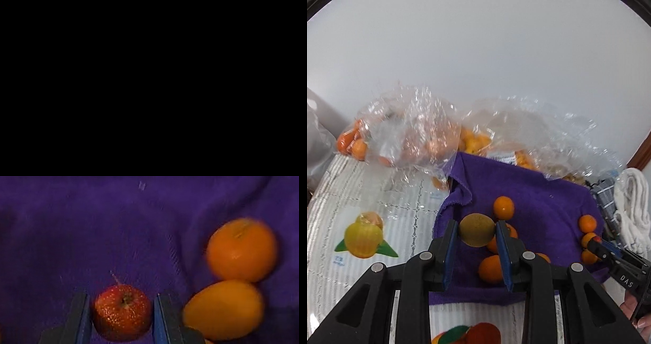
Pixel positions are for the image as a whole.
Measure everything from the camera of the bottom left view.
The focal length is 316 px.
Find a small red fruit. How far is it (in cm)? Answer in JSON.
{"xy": [122, 316], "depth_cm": 10.8}
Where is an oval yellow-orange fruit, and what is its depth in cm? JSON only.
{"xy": [224, 310], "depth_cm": 14.5}
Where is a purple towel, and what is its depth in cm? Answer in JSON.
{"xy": [115, 203], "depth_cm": 24.0}
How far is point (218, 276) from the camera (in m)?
0.171
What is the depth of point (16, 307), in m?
0.194
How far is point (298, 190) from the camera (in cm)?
18.5
